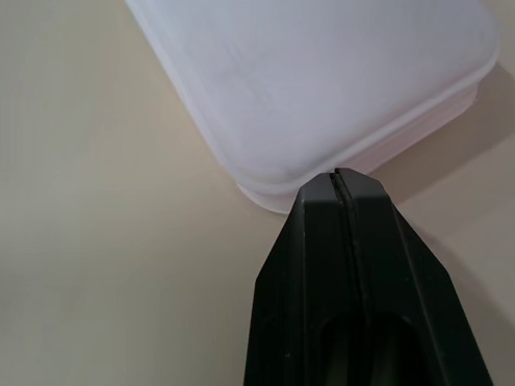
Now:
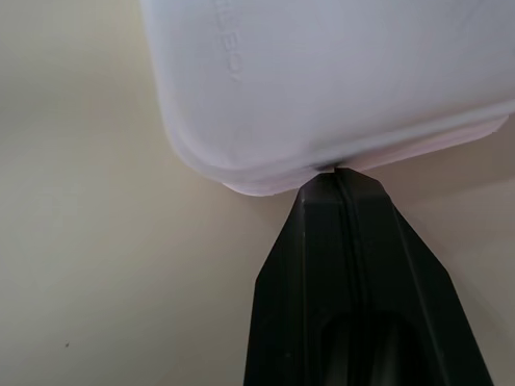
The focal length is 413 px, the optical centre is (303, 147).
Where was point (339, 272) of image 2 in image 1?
on the gripper
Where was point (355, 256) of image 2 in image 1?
on the gripper
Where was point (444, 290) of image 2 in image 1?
on the gripper
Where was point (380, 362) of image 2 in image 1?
on the gripper
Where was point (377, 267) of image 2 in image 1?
on the gripper
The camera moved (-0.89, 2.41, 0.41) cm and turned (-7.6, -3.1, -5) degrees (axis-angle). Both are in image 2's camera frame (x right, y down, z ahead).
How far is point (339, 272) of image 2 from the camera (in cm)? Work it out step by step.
In image 1: it moves with the camera, so can't triangulate
Estimated depth ≈ 6.1 cm
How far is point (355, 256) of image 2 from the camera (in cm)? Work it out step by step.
In image 1: it moves with the camera, so can't triangulate
Estimated depth ≈ 6.3 cm
